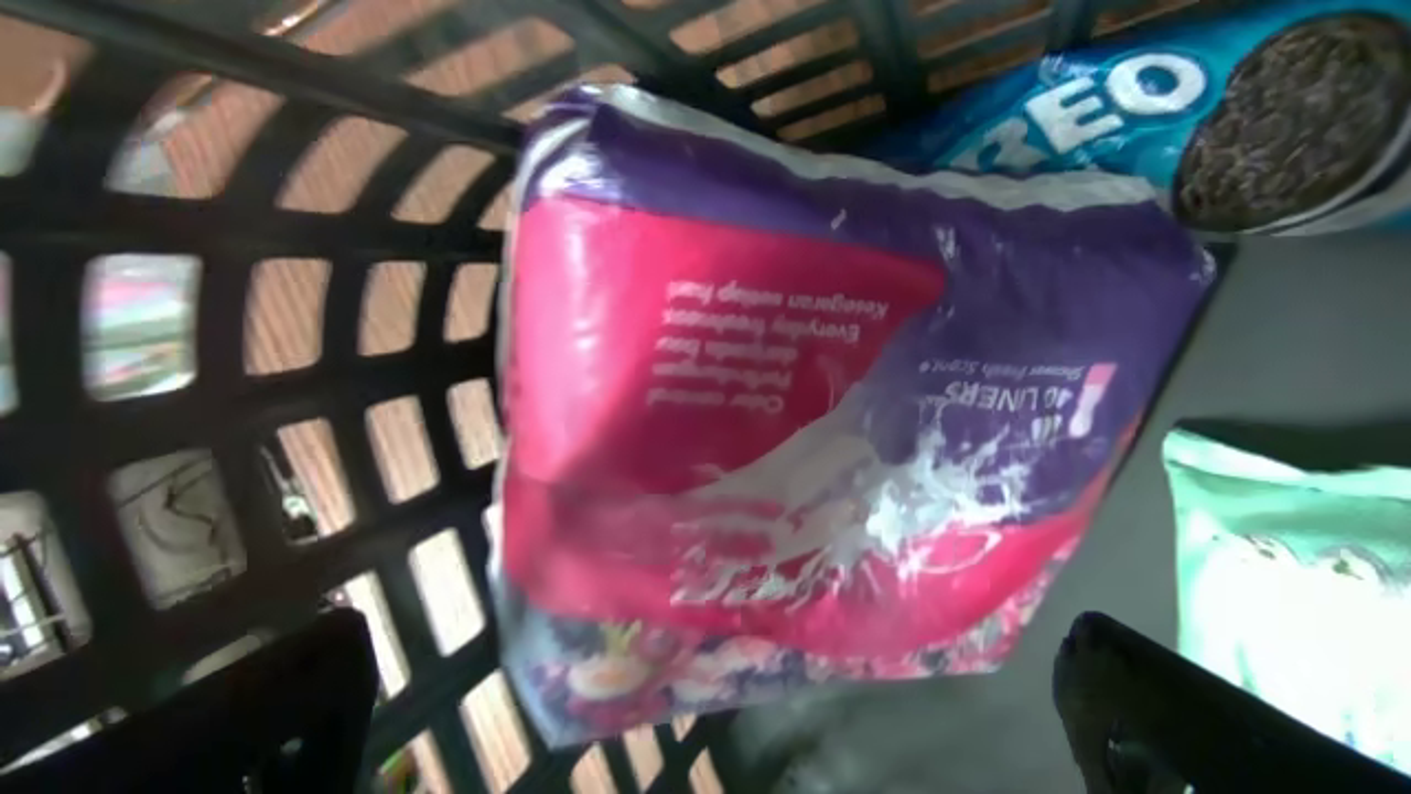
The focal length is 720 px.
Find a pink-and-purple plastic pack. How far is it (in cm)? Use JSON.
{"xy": [838, 420], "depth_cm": 13.2}
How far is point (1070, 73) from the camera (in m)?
0.158
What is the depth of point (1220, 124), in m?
0.150
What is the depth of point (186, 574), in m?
0.111
